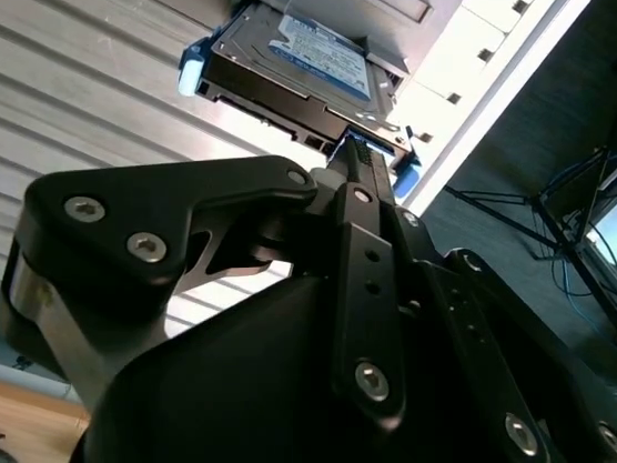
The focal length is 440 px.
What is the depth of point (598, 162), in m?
1.15
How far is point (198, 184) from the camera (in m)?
0.09
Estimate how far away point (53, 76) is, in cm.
34.7
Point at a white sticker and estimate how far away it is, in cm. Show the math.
Position in the image: (312, 47)
Edge pixels: (279, 29), (367, 76)
Apparent size = sqrt((367 - 279)^2 + (76 - 29)^2) = 100 px
Actual size ≈ 5.7 cm
Depth = focal length * actual size / apparent size = 440 * 5.7 / 100 = 25.1 cm
